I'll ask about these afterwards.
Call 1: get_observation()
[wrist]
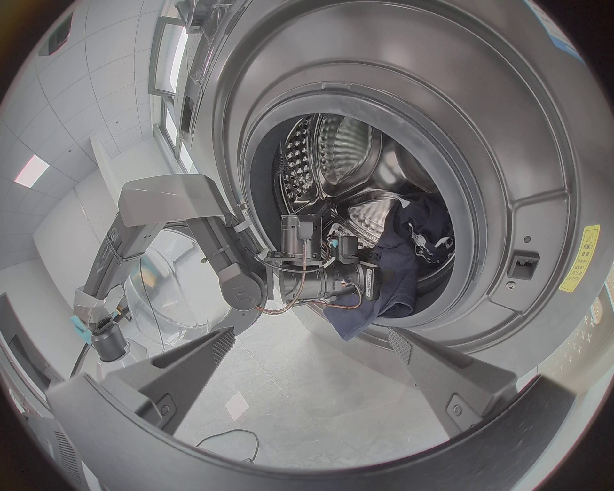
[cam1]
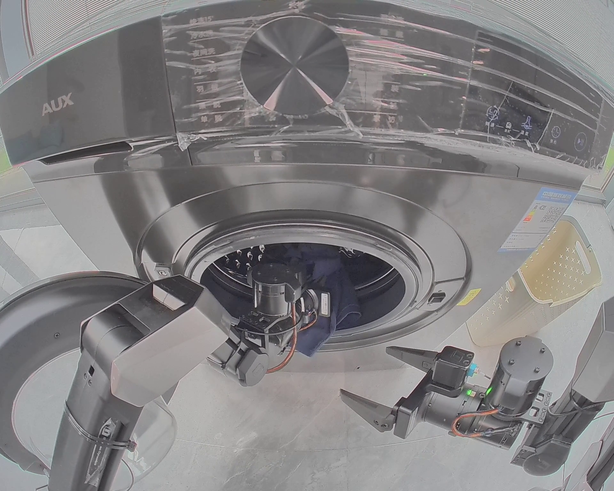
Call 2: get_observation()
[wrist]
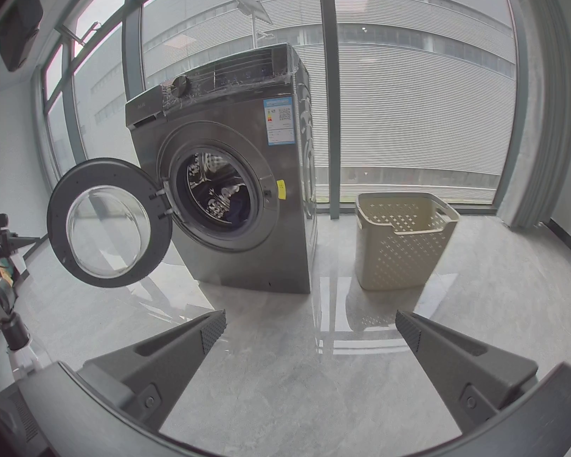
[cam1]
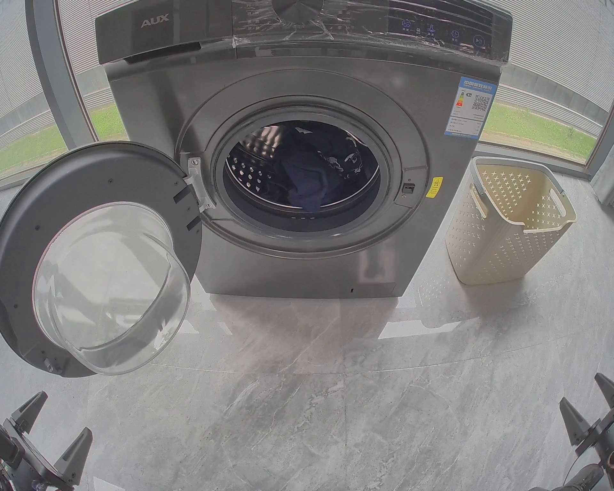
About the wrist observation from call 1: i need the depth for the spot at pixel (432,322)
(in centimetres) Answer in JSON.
{"value_cm": 15.2}
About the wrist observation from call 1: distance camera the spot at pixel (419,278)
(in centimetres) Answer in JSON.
{"value_cm": 22.2}
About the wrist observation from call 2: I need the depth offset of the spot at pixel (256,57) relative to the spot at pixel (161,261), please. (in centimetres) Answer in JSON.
{"value_cm": -73.9}
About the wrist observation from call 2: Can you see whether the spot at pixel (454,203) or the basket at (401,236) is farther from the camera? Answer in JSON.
{"value": "spot at pixel (454,203)"}
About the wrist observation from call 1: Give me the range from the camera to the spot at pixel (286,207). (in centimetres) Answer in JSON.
{"value_cm": 33.1}
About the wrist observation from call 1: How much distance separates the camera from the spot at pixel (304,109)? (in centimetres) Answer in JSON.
{"value_cm": 10.7}
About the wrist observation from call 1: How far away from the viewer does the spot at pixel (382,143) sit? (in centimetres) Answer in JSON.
{"value_cm": 31.2}
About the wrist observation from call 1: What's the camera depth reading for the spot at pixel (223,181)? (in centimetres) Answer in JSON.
{"value_cm": 28.4}
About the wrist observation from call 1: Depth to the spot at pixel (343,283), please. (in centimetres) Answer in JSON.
{"value_cm": 22.8}
